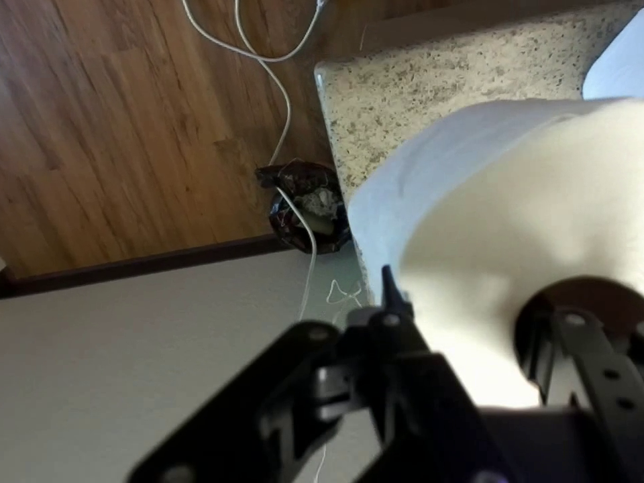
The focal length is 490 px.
(1) Out of point (514,225) and point (488,85), which is closer in?
Solution: Point (514,225)
(2) Between point (185,247) and the spot at pixel (458,249), how far is it?
Solution: 1538 mm
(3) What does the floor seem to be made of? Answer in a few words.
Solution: Wood or wood-look planks
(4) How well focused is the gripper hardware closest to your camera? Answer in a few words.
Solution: Blurry and out of focus
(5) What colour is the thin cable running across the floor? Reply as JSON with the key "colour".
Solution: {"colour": "white"}
(6) Is it the spot at pixel (458,249) or point (185,247) that's closer to the camera?
Solution: The spot at pixel (458,249)
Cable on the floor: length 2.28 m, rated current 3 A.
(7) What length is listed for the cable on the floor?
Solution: The cable's listed length is 2.28 m.
